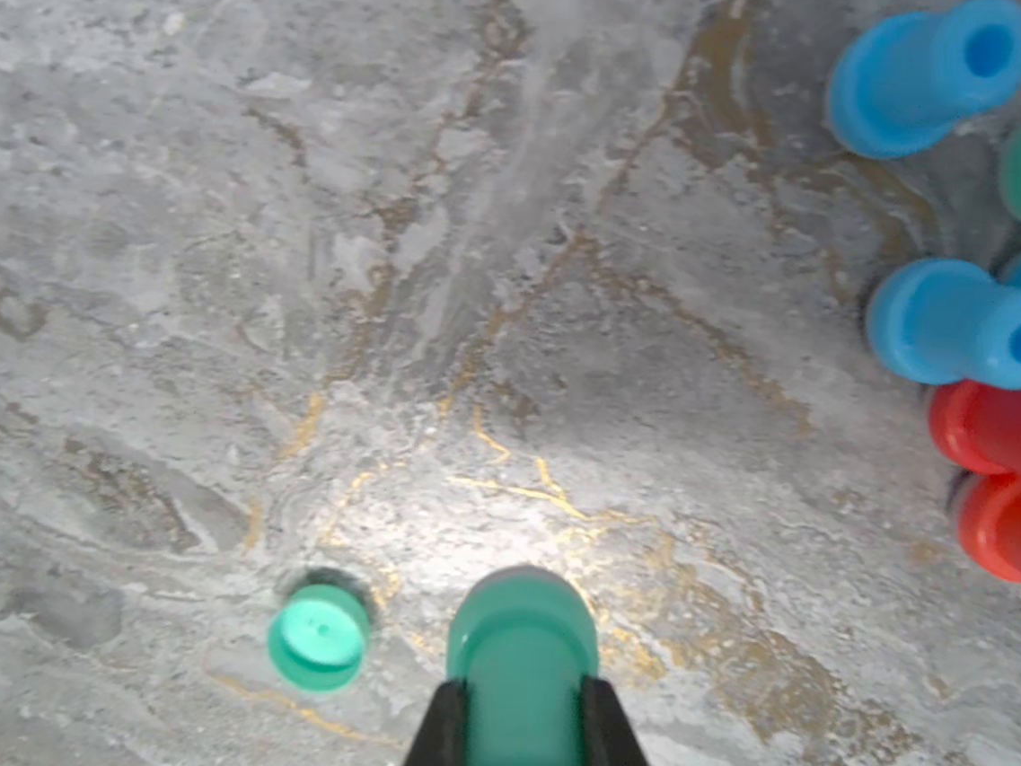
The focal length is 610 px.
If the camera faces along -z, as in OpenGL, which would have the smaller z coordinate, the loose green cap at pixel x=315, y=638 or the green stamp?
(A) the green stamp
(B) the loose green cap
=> B
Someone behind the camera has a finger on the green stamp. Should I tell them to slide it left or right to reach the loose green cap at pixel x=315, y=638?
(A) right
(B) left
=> B
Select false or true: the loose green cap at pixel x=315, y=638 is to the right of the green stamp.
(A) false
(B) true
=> A
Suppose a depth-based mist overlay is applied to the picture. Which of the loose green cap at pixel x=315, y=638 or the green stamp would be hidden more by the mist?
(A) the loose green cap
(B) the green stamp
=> A
